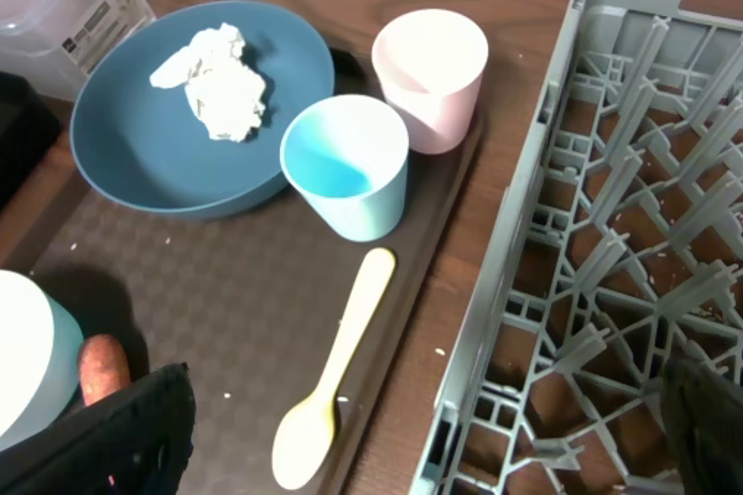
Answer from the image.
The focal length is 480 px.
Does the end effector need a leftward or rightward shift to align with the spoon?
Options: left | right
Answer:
left
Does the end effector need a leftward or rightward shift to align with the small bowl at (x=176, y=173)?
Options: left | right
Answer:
left
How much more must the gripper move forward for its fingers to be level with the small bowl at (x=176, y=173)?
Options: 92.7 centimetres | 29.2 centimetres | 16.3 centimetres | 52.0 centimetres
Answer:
29.2 centimetres
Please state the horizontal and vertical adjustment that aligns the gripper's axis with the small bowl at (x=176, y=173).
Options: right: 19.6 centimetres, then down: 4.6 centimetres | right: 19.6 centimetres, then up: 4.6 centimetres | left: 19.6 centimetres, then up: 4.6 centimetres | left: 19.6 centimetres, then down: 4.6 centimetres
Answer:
left: 19.6 centimetres, then down: 4.6 centimetres
